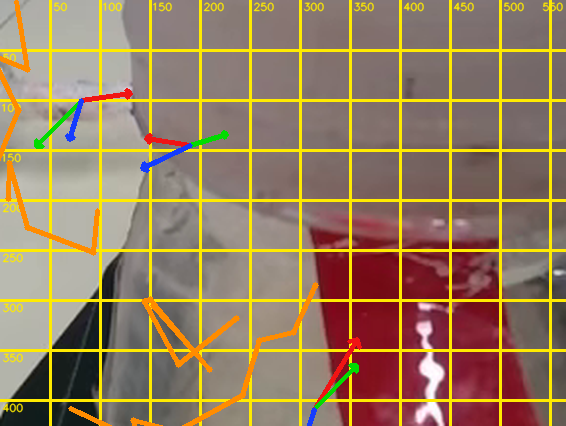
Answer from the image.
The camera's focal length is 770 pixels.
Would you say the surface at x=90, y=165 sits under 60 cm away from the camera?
yes
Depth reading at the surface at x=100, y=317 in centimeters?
7.3
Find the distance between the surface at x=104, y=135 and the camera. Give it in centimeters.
36.9
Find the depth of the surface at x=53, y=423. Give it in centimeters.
6.5
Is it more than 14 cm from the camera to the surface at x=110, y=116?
yes
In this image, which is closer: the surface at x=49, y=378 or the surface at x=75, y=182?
surface at x=49, y=378
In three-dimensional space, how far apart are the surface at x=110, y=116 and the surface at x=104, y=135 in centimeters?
5.5
